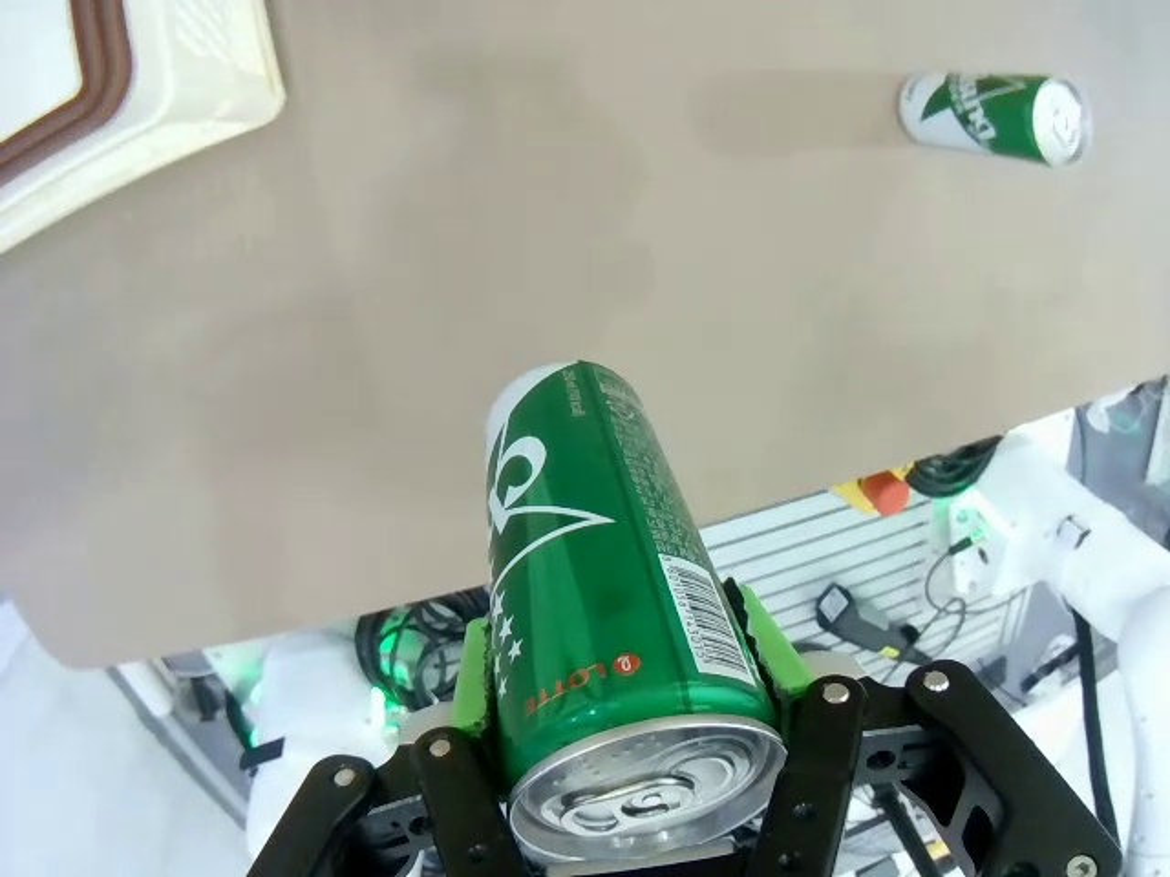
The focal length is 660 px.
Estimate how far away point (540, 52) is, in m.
0.325
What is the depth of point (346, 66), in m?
0.310
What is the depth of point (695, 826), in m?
0.120
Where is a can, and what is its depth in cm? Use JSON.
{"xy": [635, 713], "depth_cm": 10.7}
